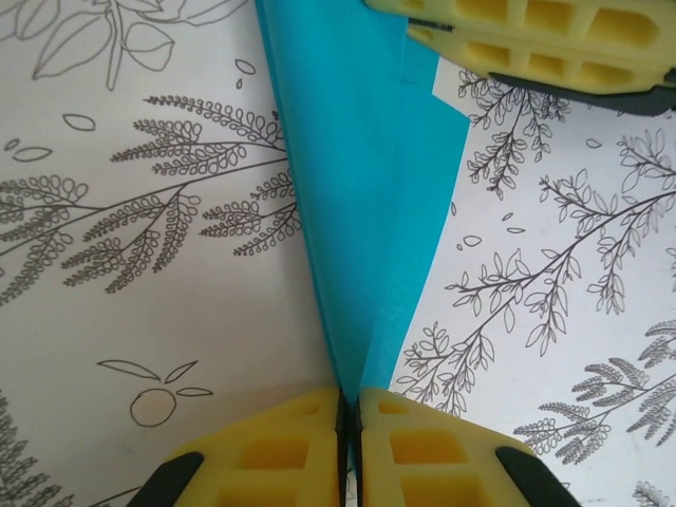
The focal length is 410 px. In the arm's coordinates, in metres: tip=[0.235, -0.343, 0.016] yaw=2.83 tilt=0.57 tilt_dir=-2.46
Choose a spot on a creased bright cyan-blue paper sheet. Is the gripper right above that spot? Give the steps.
Creased bright cyan-blue paper sheet: at (374, 145)
Going straight down, the gripper lands at: (346, 401)
Error right in the picture ≈ 0.007 m
Error up in the picture ≈ 0.059 m
Picture right, in the arm's axes = (cos(yaw), sin(yaw)) = (cos(2.83), sin(2.83)) = (-0.952, 0.307)
Picture up, in the arm's axes = (-sin(yaw), cos(yaw)) = (-0.307, -0.952)
Move = error right * picture right + error up * picture up = 0.007 * (-0.952, 0.307) + 0.059 * (-0.307, -0.952) = (-0.025, -0.054) m
Target = tip + move = (0.235, -0.343) + (-0.025, -0.054) = (0.210, -0.397) m
Length of the move = sqrt((-0.025)^2 + (-0.054)^2) = 0.060 m
Lined up (within 0.02 m)? 0.060 >= 0.02, so no
